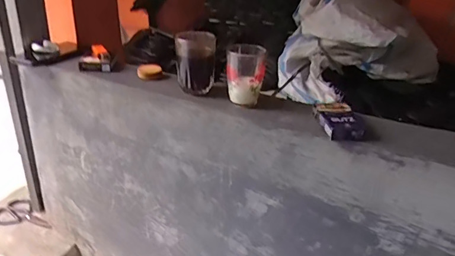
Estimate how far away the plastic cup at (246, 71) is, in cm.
71.3
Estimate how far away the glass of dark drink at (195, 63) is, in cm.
74.1
